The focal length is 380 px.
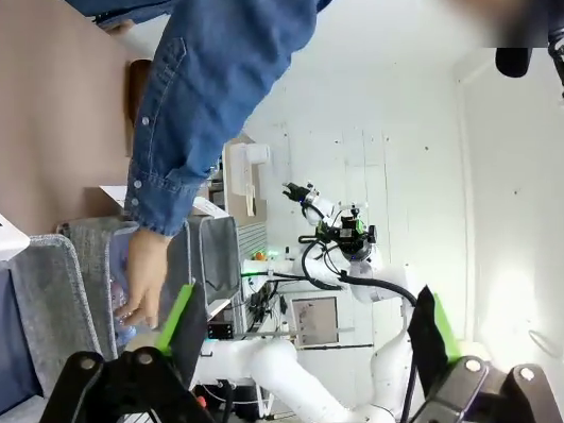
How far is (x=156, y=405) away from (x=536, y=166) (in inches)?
110.88

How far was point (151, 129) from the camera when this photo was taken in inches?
16.71

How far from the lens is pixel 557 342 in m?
1.933

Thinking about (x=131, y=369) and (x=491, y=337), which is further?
(x=491, y=337)

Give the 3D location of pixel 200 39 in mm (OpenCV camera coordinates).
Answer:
(-89, -186, 382)

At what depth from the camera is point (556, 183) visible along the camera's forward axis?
201.6cm

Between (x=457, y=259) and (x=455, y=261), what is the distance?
0.101 feet

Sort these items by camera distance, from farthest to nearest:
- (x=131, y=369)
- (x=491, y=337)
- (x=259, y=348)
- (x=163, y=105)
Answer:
(x=491, y=337), (x=259, y=348), (x=163, y=105), (x=131, y=369)

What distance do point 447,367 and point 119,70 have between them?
77.6cm

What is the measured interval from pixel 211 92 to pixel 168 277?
48.7cm

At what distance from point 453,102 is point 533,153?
1.462m

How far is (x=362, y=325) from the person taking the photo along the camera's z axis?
3.415 meters

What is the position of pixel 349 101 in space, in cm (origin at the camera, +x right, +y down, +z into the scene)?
(68.5, -111.5, 373.5)

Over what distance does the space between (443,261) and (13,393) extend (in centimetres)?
378.8

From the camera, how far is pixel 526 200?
2.393 meters

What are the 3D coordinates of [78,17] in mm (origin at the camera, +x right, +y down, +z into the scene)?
(-353, -335, 540)

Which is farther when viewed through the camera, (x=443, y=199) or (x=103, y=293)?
(x=443, y=199)

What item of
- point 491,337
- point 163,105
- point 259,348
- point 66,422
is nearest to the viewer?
point 66,422

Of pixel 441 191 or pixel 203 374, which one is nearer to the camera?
pixel 203 374

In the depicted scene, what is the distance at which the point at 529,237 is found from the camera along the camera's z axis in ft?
7.733

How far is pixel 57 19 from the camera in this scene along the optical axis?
48.8cm

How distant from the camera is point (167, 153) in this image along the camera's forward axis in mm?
434

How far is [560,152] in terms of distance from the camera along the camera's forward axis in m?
1.940
